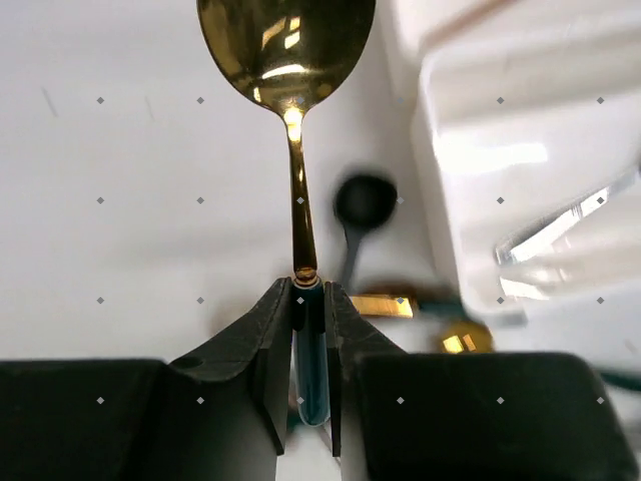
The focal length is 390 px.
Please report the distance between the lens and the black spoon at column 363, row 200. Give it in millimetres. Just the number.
300
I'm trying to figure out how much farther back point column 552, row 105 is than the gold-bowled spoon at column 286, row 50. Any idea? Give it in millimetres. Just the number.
167
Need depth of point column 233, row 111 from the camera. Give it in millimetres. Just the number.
316
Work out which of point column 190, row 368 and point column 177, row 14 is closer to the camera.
point column 190, row 368
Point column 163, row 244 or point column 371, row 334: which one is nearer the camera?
point column 371, row 334
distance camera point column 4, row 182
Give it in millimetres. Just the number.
321
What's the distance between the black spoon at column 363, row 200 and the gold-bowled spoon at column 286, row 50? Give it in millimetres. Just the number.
197
